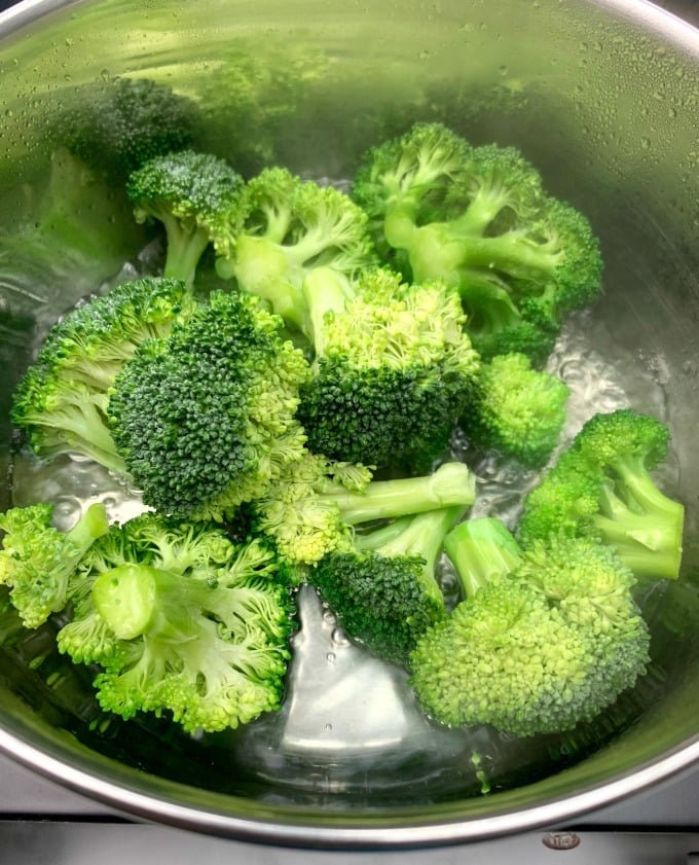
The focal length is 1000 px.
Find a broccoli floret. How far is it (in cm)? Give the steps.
Pixel: (482, 235)
Opposite edges: (381, 144), (568, 313)
Size in the image = sqrt((568 - 381)^2 + (313 - 144)^2) = 252 px
Actual size: about 7.5 cm
Depth = focal length * actual size / size in the image = 1000 * 7.5 / 252 = 29.8 cm
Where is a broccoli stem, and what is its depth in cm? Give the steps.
Pixel: (406, 495)
Opposite edges: (322, 499), (474, 482)
Size in the image = sqrt((474 - 322)^2 + (499 - 482)^2) = 153 px
Actual size: about 4.3 cm
Depth = focal length * actual size / size in the image = 1000 * 4.3 / 153 = 28.1 cm
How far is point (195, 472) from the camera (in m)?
0.252
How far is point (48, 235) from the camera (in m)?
0.305
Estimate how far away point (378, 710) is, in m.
0.286
